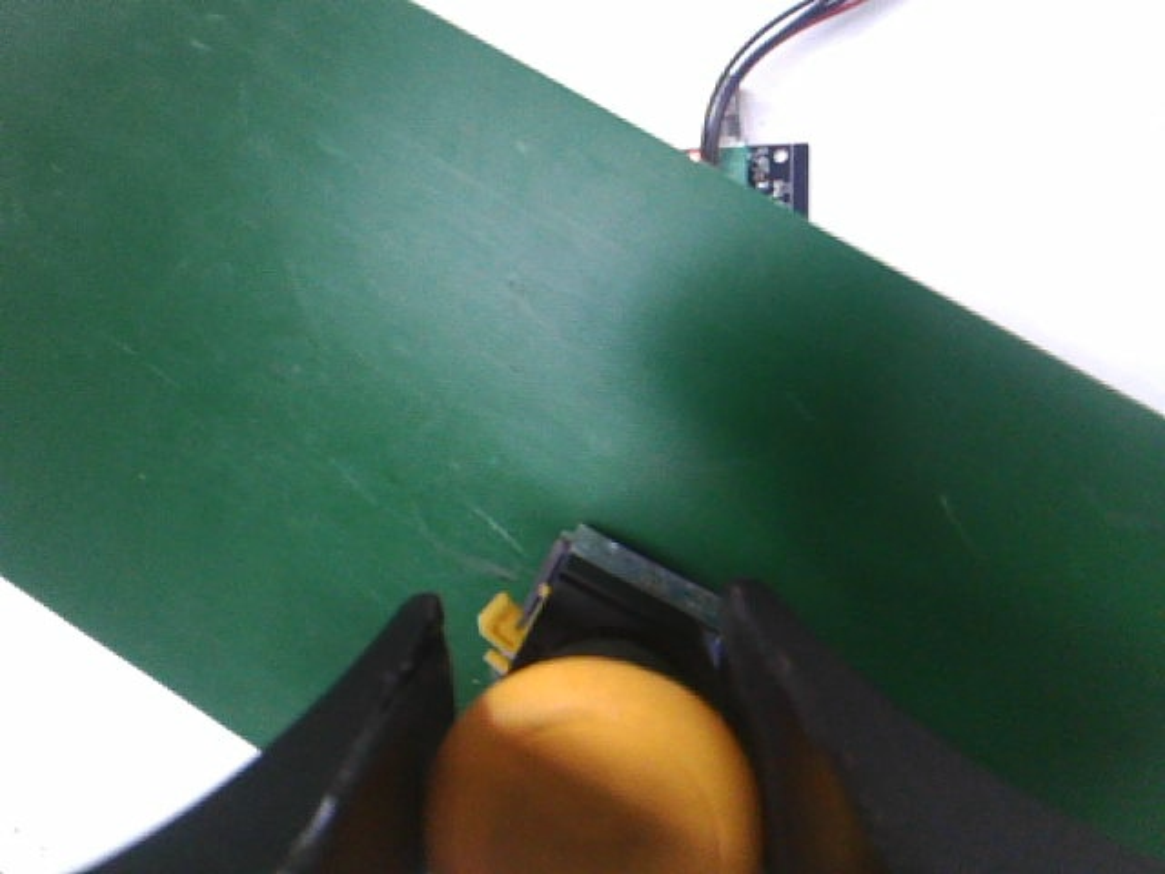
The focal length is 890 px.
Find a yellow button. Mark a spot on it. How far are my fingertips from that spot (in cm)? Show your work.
Where the fingertips would meet: at (600, 662), depth ≈ 11.7 cm
Yellow button: at (588, 765), depth ≈ 8.7 cm
Forward = object depth - fingertip depth = 8.7 - 11.7 = -3.0 cm
Right of the fingertips ≈ -0.2 cm
Down from the fingertips ≈ 0.2 cm
Total distance = sqrt(forward^2 + right^2 + down^2) = sqrt((-3.0)^2 + (-0.2)^2 + 0.2^2) = 3.0 cm
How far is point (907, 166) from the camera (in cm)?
22.1
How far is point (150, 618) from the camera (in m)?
0.194
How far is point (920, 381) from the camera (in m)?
0.159
